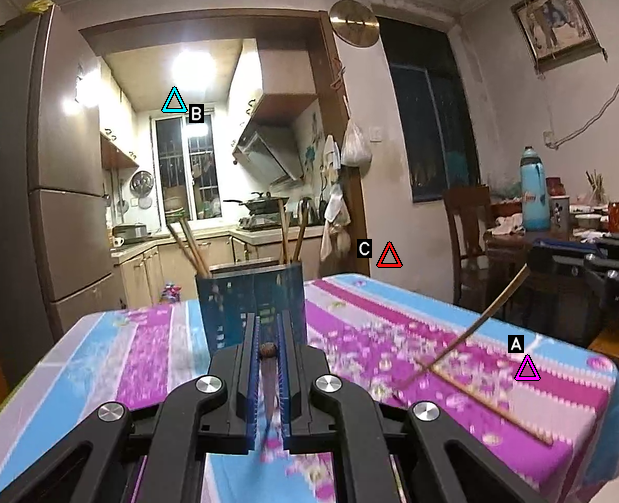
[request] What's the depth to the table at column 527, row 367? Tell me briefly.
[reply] It's about 0.31 m away.
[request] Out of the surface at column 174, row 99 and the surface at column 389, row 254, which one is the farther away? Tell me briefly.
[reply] The surface at column 174, row 99 is the more distant one.
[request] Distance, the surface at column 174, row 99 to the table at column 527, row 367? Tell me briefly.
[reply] Straight line: 3.73 m.
